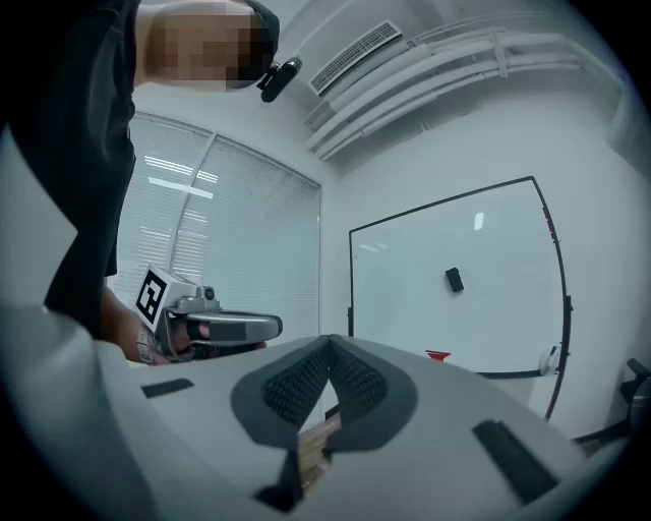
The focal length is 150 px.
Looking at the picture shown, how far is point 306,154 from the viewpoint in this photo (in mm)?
1544

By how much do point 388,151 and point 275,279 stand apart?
170.8 centimetres

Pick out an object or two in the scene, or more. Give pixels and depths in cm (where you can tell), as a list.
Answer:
- whiteboard [478,314]
- small black eraser [454,279]: 61.5 cm

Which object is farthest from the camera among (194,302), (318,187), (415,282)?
(318,187)

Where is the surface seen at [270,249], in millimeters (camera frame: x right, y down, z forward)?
(-442, -67, 1139)

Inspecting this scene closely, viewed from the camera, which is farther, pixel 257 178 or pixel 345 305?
pixel 345 305

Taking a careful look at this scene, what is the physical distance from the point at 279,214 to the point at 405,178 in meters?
1.177

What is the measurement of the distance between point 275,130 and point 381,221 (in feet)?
4.804

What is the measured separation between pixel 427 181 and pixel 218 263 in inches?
67.03

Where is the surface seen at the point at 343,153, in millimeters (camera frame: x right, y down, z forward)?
(224, -1498, 1931)

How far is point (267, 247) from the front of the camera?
1125 mm

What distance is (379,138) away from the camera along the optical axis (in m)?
1.494

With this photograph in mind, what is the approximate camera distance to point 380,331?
892 millimetres

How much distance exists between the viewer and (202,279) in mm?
801

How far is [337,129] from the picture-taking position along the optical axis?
1423 mm

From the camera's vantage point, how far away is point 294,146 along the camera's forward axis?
57.01 inches

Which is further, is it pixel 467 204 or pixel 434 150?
pixel 434 150

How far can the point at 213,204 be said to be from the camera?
889 mm
